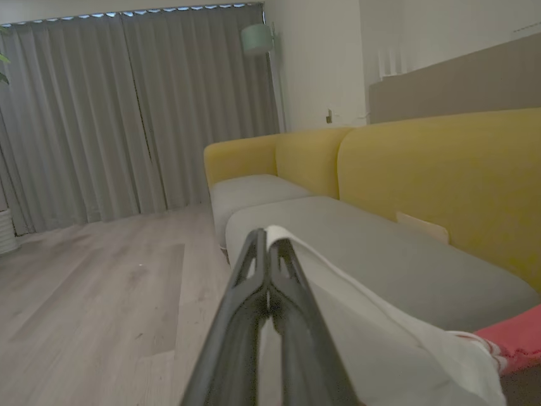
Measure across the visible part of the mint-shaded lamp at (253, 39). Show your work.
Actual size ≈ 31.2 cm
Edge pixels: (241, 42), (273, 36)
Size in the image = √((273 - 241)² + (42 - 36)²) = 33 px
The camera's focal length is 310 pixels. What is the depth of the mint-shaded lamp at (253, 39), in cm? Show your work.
Depth = focal length × actual size / size in the image = 310 × 31.2 / 33 = 293.1 cm
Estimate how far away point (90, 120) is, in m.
3.219
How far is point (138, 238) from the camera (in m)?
2.558
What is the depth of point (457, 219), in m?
0.857
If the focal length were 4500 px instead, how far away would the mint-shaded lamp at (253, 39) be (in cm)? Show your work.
Depth = focal length × actual size / size in the image = 4500 × 31.2 / 33 = 4254.5 cm
